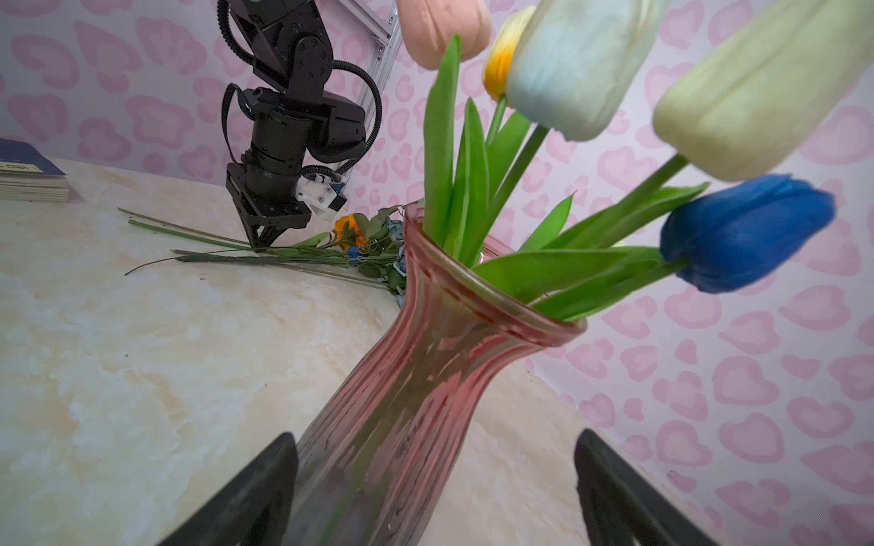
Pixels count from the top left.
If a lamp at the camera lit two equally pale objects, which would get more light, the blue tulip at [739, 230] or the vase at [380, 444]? The blue tulip.
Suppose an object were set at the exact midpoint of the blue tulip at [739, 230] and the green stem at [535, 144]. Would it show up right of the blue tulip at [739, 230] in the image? No.
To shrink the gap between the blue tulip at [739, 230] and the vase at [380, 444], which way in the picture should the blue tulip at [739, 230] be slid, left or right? Left.
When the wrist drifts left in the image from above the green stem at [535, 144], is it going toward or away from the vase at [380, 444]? Toward.
